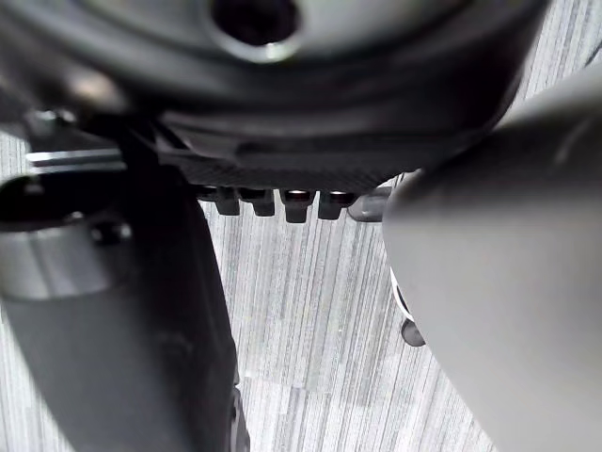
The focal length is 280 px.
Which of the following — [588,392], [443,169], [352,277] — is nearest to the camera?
[588,392]

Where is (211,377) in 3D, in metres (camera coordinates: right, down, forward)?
(-0.023, 0.036, 0.069)

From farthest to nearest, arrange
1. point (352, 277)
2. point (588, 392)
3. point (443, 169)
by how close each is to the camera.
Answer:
1. point (352, 277)
2. point (443, 169)
3. point (588, 392)

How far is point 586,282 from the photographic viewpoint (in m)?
0.040

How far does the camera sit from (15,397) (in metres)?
0.724

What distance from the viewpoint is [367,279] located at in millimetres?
614

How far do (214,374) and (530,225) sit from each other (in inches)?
2.90

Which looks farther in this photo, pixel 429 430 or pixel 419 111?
pixel 429 430

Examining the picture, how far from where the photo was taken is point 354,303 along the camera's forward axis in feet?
2.056

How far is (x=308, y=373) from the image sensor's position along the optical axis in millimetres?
664

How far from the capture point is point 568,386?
0.043 m

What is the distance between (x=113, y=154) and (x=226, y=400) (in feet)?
0.224

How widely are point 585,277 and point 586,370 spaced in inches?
0.55

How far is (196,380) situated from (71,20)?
6.7 cm

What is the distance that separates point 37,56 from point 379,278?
2.033 ft

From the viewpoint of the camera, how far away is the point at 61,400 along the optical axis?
0.165ft

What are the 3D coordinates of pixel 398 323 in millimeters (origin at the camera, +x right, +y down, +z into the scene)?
(206, 210, 636)

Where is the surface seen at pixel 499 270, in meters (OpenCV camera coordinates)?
(0.035, 0.007, 0.051)

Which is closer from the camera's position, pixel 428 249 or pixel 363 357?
pixel 428 249

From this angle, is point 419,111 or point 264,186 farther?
point 264,186

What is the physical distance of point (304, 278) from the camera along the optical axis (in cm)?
61.4

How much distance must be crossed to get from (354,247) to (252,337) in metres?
0.308

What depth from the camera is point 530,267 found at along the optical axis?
0.047 m
